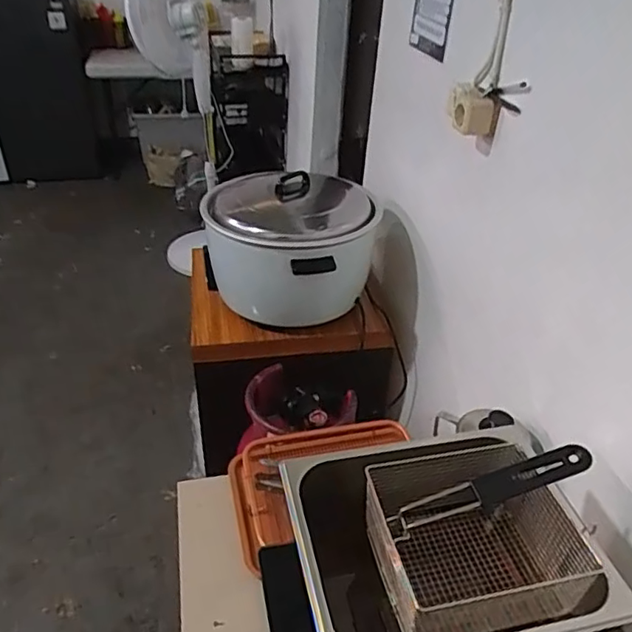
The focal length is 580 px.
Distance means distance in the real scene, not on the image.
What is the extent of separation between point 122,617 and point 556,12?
1548 mm

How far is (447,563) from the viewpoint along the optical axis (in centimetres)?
79.3

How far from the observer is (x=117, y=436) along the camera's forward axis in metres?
1.96

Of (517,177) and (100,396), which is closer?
(517,177)

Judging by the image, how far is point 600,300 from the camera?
1.04 meters

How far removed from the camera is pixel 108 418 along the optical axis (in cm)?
199.0

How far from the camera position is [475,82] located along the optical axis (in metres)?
1.02

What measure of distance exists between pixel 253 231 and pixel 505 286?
0.56 meters

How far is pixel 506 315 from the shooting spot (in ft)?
4.11

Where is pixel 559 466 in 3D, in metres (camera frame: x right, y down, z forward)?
(0.261, 0.161, 0.618)

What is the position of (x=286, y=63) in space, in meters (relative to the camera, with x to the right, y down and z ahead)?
(-0.128, -1.114, 2.539)

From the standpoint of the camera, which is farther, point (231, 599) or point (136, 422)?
point (136, 422)

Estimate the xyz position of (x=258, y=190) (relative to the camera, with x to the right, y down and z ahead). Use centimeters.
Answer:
(-14.5, -31.4, 144.1)

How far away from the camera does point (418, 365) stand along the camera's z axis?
1.49m

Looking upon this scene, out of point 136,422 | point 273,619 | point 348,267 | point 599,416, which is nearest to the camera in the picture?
point 273,619

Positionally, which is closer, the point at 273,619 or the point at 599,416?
the point at 273,619

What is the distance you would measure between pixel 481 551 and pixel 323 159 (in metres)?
1.80

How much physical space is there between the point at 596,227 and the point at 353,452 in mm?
626

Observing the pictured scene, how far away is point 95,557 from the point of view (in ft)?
4.97

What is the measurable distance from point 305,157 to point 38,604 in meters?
2.00

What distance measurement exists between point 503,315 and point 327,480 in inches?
27.17

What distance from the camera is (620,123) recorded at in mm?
930

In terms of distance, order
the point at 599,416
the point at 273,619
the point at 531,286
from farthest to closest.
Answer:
1. the point at 531,286
2. the point at 599,416
3. the point at 273,619
